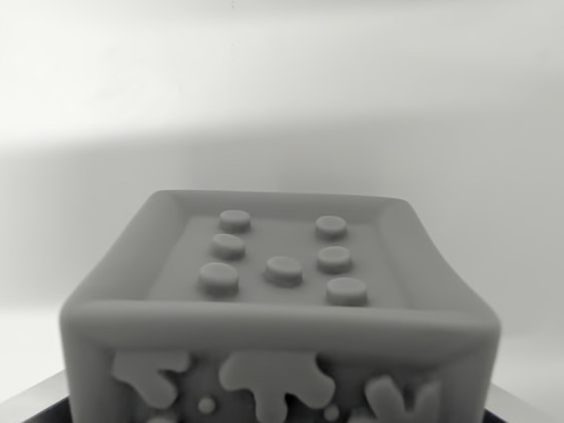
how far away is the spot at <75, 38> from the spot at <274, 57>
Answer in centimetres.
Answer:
4.6 cm
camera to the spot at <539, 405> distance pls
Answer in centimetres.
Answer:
14.6 cm
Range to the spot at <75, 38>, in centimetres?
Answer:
11.7 cm
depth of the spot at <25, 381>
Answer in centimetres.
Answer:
14.4 cm
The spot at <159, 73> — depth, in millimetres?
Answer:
119 mm
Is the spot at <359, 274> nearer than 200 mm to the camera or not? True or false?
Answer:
true
